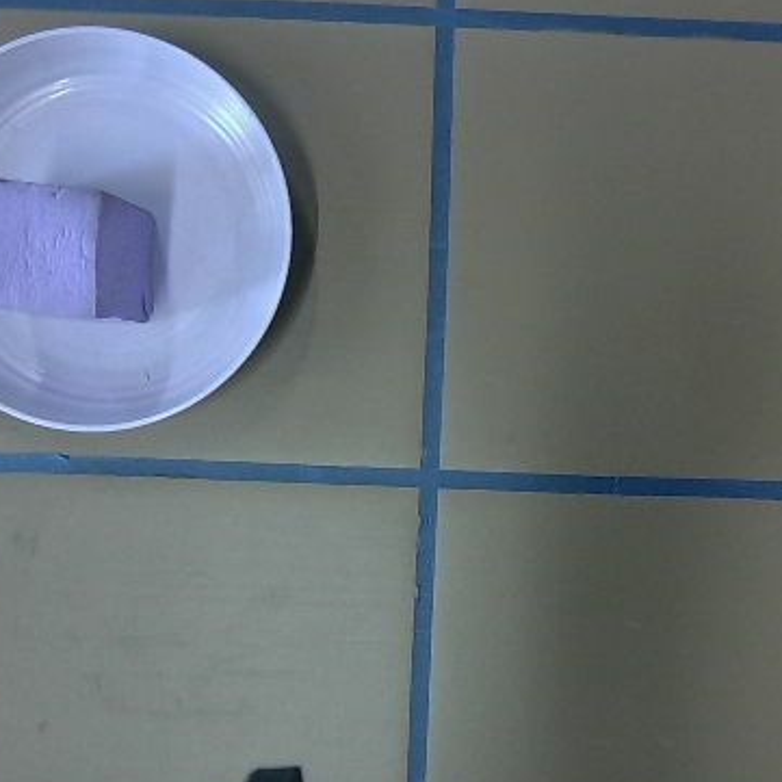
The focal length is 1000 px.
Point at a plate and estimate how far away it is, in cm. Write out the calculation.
Pixel: (98, 109)
Endpoints: (90, 27), (90, 429)
Size in pixels = 429 − 27 = 402 px
Real size ≈ 19.9 cm
Distance = focal length × real size ÷ size in pixels = 1000 × 19.9 ÷ 402 = 49.5 cm
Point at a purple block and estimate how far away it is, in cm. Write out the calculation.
Pixel: (55, 250)
Endpoints: (54, 315), (67, 190)
Size in pixels = √((67 − 54)² + (315 − 190)²) = 126 px
Real size ≈ 5.7 cm
Distance = focal length × real size ÷ size in pixels = 1000 × 5.7 ÷ 126 = 45.2 cm
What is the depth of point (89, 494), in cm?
52.3
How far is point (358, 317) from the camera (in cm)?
52.1
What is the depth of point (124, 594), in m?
0.52
